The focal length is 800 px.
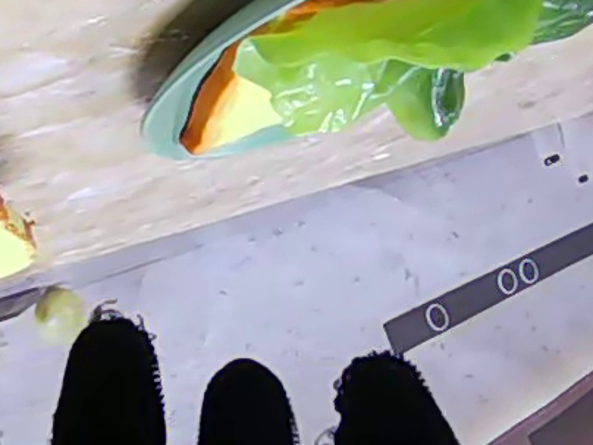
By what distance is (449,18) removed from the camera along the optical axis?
278mm

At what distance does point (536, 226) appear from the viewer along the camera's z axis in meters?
0.966

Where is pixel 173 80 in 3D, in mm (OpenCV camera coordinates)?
(-40, -46, 263)

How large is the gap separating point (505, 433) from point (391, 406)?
2.544 feet

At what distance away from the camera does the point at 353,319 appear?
78.3cm

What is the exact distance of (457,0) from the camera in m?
0.280

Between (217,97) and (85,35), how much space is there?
6.3 centimetres

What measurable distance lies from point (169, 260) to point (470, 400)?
0.350 m

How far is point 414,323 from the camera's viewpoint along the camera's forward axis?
82.0 cm

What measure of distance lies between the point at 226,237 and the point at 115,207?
238 mm

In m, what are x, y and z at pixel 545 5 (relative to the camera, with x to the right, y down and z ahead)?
(0.084, -0.073, 0.272)

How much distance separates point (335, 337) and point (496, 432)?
21.2 cm

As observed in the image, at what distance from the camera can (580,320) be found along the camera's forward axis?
952mm

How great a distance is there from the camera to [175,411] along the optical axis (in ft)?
2.156

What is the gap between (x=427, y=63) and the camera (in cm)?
27.9

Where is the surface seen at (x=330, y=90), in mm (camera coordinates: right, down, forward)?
(12, -47, 287)

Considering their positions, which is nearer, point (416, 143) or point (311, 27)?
point (311, 27)

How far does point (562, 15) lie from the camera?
0.287 m

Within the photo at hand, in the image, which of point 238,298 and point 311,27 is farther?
point 238,298

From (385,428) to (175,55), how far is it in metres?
0.209
